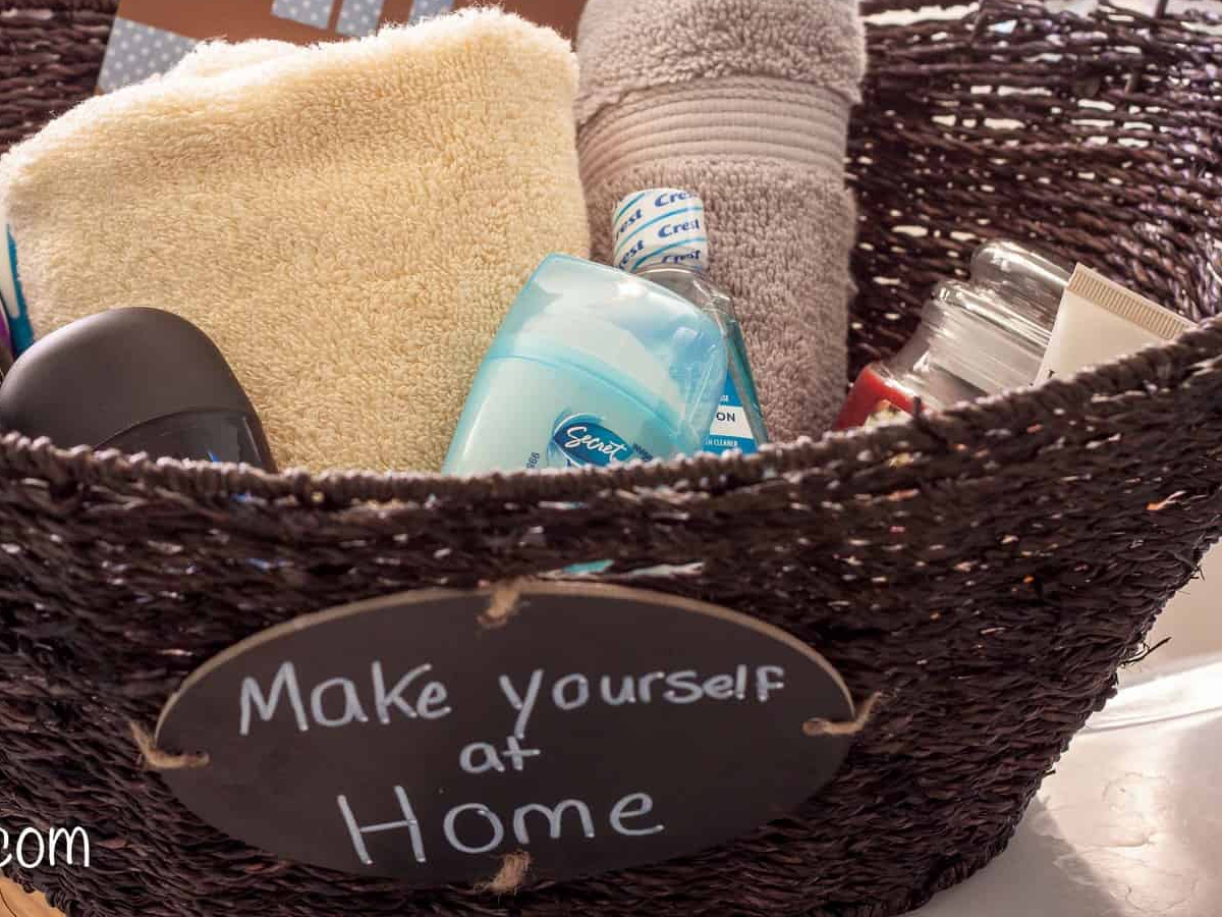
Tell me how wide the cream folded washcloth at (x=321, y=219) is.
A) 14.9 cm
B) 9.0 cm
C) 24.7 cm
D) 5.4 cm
A
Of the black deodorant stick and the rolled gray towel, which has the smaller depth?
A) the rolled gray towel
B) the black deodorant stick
B
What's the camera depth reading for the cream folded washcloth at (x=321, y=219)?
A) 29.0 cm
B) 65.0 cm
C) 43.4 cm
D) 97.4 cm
B
